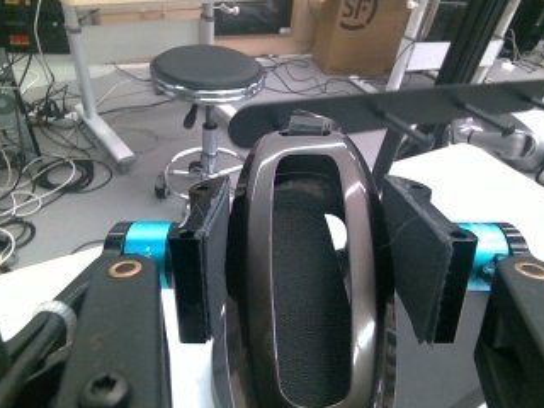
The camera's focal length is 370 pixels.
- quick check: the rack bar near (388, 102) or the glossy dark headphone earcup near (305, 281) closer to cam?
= glossy dark headphone earcup
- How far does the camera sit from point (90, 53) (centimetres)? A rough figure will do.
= 148
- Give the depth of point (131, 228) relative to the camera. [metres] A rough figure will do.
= 0.08
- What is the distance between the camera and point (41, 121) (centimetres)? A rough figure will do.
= 162
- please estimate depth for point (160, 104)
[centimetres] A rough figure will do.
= 192
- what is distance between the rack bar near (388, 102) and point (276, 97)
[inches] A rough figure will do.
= 80
